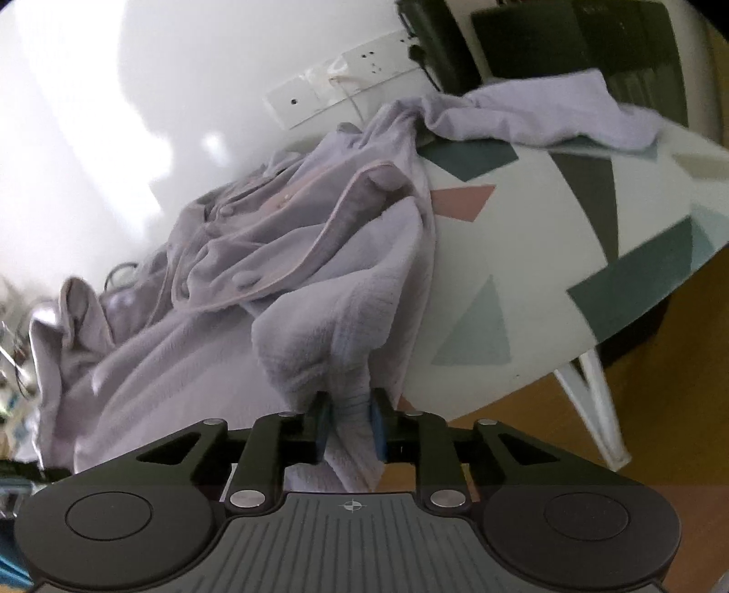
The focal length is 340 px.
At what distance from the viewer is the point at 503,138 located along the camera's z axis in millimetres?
282

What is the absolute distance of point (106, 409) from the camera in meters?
0.280

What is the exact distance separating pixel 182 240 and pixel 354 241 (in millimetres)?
336

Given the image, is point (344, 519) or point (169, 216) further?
point (169, 216)

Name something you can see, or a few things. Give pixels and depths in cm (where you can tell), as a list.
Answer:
- fleece garment (273, 255): 26.2 cm
- black box (523, 41)

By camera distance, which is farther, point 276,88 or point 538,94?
point 276,88

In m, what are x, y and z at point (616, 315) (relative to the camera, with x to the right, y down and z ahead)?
(0.132, -0.001, 0.136)

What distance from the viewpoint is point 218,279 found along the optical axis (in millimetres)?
258

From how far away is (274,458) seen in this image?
0.071m

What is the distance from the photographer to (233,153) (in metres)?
0.592

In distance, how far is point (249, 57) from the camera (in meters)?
0.480

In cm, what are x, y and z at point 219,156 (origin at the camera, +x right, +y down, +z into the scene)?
(-26.6, -31.8, 59.0)

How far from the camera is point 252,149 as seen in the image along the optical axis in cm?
59.3

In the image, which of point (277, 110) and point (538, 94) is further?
point (277, 110)

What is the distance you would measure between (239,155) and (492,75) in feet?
1.736

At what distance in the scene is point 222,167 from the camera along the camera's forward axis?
0.604 metres

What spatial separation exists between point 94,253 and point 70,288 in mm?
400

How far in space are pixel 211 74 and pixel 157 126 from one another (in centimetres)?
14.9
